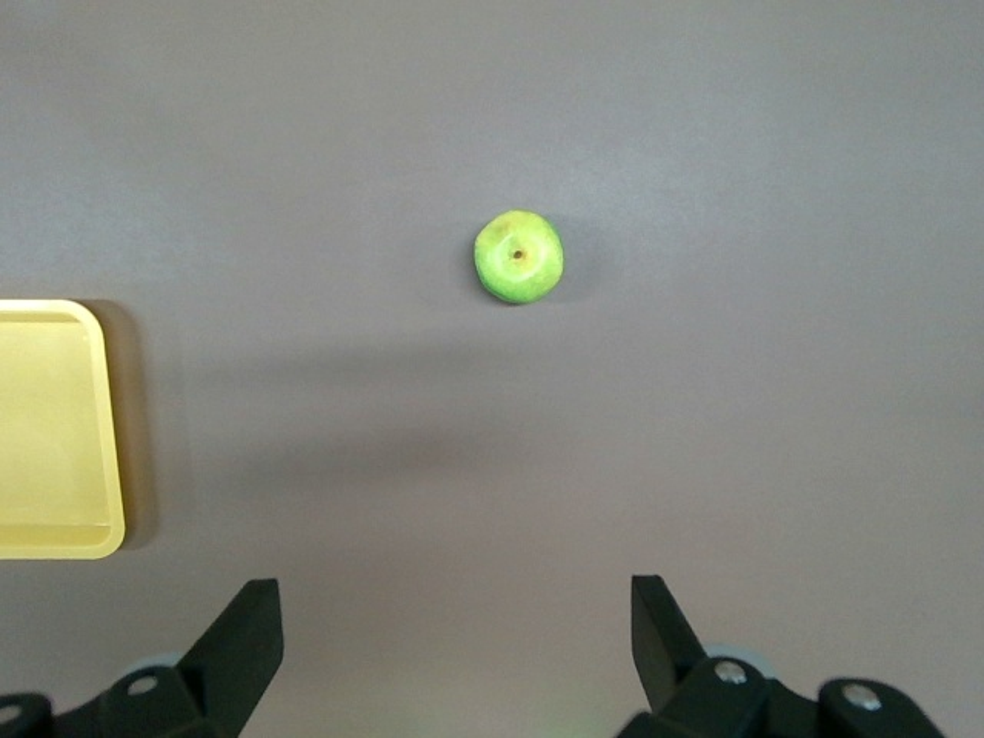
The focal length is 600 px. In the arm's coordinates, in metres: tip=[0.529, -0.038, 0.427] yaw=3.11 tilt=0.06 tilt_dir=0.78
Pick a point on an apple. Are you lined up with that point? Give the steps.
Apple: at (517, 255)
Where the gripper would land: (498, 362)
Error right in the picture ≈ 0.018 m
Error up in the picture ≈ 0.100 m
Picture right, in the arm's axes = (cos(yaw), sin(yaw)) = (cos(3.11), sin(3.11)) = (-1.000, 0.032)
Picture up, in the arm's axes = (-sin(yaw), cos(yaw)) = (-0.032, -1.000)
Move = error right · picture right + error up · picture up = 0.018 · (-1.000, 0.032) + 0.100 · (-0.032, -1.000) = (-0.021, -0.099) m
Goal = tip + move = (0.529, -0.038) + (-0.021, -0.099) = (0.508, -0.137) m
Length of the move = √((-0.021)² + (-0.099)²) = 0.101 m
Lined up (within 0.02 m)? 0.101 ≥ 0.02, so no
